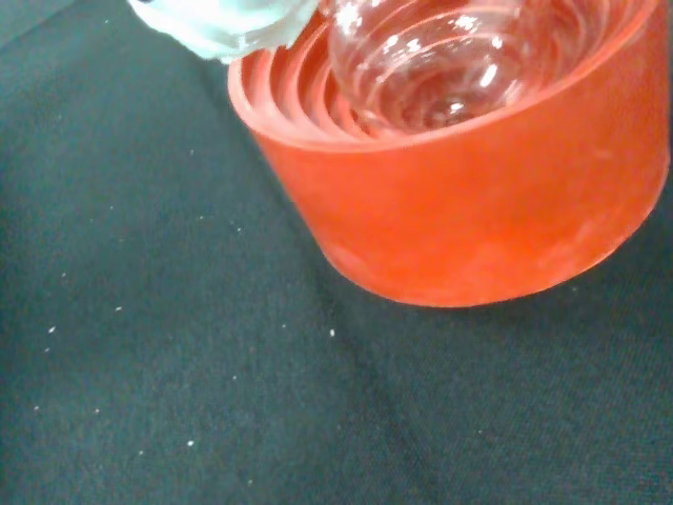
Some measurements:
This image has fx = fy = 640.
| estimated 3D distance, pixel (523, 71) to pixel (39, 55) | 280 millimeters |
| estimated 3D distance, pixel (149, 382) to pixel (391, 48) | 101 millimeters |
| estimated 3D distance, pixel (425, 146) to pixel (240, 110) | 48 millimeters |
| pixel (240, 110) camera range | 139 millimeters |
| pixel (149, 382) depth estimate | 164 millimeters |
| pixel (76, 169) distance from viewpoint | 246 millimeters |
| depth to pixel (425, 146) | 110 millimeters |
